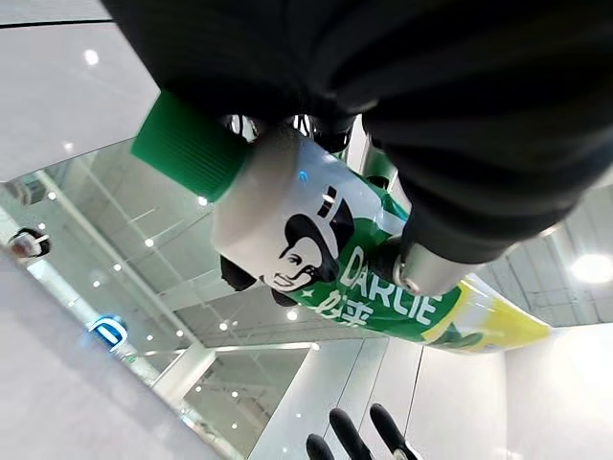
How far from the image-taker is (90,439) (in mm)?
373

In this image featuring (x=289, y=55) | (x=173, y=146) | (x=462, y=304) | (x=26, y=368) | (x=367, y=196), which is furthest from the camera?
(x=26, y=368)

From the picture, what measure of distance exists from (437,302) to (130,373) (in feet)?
1.582

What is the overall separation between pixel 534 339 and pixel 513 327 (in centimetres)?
3.7

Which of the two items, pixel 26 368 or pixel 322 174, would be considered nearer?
pixel 322 174

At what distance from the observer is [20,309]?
1.206ft

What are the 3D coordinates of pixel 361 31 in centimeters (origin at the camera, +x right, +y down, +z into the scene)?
(0.8, -3.6, 5.0)

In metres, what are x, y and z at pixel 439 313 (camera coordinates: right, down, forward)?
(0.061, 0.032, 0.144)

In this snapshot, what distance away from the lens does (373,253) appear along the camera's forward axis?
112 mm

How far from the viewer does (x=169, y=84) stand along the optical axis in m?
0.068

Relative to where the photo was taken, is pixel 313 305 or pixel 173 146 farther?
pixel 313 305

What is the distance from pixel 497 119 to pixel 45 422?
50.4 cm

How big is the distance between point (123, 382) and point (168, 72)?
49.6 cm

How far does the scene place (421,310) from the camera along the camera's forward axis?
0.139 meters

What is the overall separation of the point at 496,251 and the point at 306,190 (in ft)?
0.180

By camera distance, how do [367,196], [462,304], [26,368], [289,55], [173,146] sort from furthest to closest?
[26,368], [462,304], [367,196], [173,146], [289,55]

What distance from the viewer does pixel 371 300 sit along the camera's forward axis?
0.130 metres

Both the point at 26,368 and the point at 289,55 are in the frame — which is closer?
the point at 289,55

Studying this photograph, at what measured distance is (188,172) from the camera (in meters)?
0.081

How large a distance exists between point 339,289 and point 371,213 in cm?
3.3

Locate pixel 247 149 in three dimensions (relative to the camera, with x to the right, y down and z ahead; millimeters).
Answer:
(-19, -28, 86)

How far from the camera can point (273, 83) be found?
0.215ft

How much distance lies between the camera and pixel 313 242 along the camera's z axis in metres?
0.099
